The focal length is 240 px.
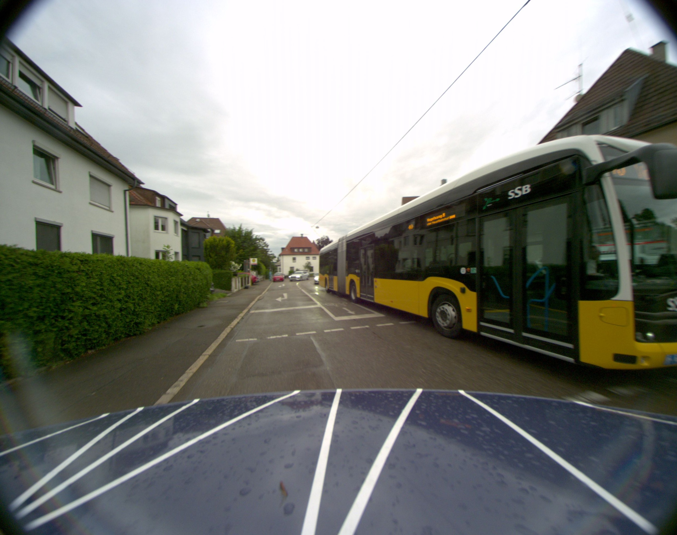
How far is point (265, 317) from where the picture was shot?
9.12 metres

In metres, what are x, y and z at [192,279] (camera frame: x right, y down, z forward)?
(-6.34, 0.42, 10.21)

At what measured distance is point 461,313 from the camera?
4.49 m

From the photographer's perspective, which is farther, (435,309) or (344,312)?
(344,312)

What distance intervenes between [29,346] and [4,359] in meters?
0.34

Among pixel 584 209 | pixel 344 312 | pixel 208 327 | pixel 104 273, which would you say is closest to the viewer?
pixel 584 209

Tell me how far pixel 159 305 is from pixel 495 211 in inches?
339

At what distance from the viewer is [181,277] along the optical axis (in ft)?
27.8

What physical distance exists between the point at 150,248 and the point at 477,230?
24915 mm

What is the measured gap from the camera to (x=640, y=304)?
2.78 metres

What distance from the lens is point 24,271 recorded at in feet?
11.3

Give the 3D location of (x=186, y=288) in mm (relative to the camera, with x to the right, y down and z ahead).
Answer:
(-6216, 738, 9633)

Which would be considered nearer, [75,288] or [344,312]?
[75,288]

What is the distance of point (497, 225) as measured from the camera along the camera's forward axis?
3701 mm

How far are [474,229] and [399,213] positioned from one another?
2.78 m

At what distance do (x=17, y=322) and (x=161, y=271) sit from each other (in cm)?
395

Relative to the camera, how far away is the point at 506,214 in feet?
11.9

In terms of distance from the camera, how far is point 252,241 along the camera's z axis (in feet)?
132

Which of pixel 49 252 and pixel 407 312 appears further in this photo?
pixel 49 252

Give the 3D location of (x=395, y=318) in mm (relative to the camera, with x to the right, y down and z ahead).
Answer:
(1837, 1606, 7896)

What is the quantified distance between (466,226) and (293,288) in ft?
68.7

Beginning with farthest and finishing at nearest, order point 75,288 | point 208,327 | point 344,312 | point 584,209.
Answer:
point 344,312
point 208,327
point 75,288
point 584,209

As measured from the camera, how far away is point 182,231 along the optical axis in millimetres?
28635
